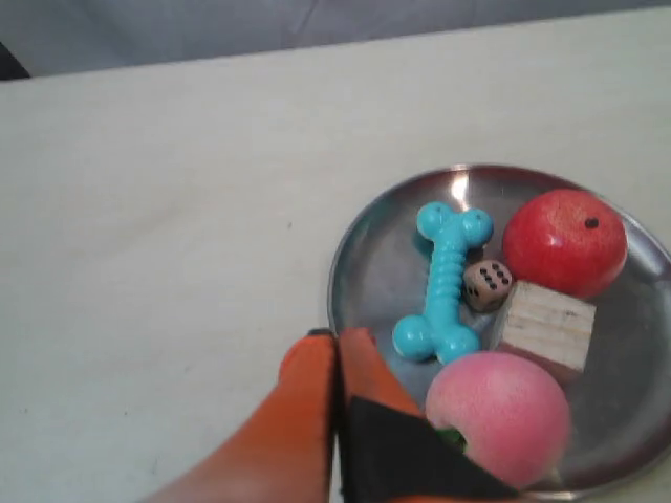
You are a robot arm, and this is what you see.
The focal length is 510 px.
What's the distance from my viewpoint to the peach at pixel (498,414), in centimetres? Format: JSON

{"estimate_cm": 27.7}

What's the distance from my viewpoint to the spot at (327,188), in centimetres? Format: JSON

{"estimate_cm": 46.7}

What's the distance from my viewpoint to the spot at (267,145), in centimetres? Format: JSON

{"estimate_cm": 50.0}

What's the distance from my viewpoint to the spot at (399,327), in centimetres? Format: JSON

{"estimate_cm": 36.2}

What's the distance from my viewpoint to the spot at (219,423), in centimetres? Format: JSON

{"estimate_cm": 34.6}

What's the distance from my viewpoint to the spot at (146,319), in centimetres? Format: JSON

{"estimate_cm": 39.0}

